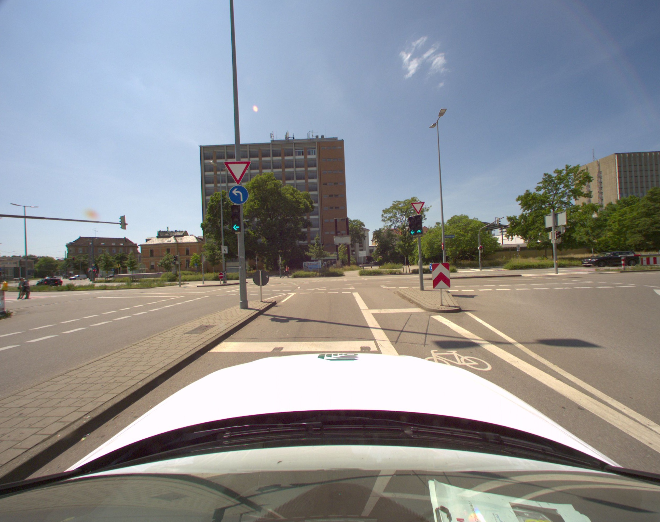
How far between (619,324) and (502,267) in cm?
3058

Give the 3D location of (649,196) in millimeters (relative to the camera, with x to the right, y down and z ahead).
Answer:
(51188, -10177, 40187)

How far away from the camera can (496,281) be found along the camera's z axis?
14417mm

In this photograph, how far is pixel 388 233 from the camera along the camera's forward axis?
7292cm

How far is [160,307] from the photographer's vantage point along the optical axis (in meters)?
10.0

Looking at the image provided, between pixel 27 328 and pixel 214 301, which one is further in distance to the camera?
pixel 214 301

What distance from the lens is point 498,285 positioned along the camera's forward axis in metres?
11.9

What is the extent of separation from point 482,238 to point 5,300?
137 ft

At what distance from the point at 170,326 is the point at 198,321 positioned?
82 centimetres

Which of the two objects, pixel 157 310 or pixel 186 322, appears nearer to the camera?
pixel 186 322

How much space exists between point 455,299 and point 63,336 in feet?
36.4

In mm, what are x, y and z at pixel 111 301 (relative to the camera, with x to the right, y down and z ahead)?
(-12322, 2255, 13615)

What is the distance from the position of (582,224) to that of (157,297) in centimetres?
5244

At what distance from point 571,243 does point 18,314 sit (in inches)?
2121

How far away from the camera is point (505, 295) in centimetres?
923

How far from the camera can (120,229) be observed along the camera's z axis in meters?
20.7

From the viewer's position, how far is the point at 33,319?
9096 mm

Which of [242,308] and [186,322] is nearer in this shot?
[186,322]

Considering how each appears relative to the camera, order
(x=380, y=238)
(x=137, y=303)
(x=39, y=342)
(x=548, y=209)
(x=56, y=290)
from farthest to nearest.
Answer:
(x=380, y=238) > (x=548, y=209) > (x=56, y=290) > (x=137, y=303) > (x=39, y=342)

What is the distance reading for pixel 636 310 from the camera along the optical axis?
248 inches

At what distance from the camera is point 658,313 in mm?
5958

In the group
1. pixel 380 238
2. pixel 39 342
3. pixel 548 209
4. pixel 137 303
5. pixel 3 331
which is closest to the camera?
pixel 39 342

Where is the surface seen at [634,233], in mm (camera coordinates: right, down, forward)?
(51153, -4418, 42129)
